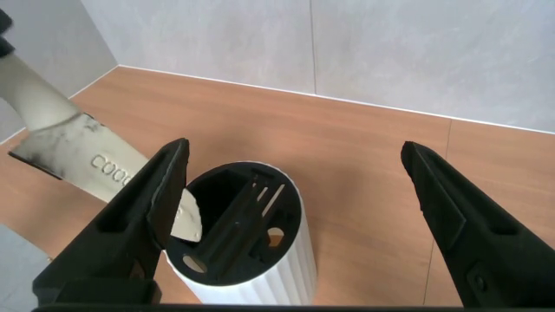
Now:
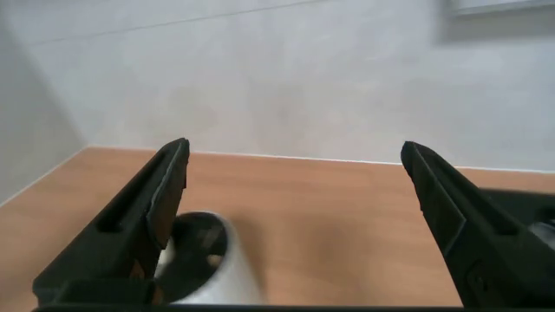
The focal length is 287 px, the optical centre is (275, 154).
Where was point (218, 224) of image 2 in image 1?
[276, 179]
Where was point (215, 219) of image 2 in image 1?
[273, 173]
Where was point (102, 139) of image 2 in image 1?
[134, 58]
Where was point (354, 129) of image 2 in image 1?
[439, 70]
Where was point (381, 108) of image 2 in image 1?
[487, 45]
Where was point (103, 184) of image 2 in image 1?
[136, 108]
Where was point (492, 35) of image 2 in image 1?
out of view
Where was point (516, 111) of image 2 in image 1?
out of view
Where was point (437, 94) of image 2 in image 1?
out of view
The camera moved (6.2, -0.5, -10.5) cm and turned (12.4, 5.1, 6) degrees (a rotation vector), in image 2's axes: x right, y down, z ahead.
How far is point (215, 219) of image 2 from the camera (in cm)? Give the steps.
In image 1: (273, 173)
Lens distortion: small
Without the rotation = (273, 173) rotated by (-12.4, -5.1, -6) degrees = (252, 239)
Parallax in x = 252 - 215 = 37 px
Pixels from centre = 252 - 275 = -23 px
Depth = (focal length × move right - pixels from centre × move ahead) / parallax = (287 × 6.2 - (-23) × (-10.5)) / 37 = (1779.4 - 241.5) / 37 = 1537.9 / 37 = 41.6 cm
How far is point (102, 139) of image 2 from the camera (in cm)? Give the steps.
In image 1: (134, 58)
Lens distortion: small
Without the rotation = (134, 58) rotated by (-12.4, -5.1, -6) degrees = (101, 137)
Parallax in y = 137 - 139 = -2 px, too small to triangulate
Depth ≈ 108.2 cm
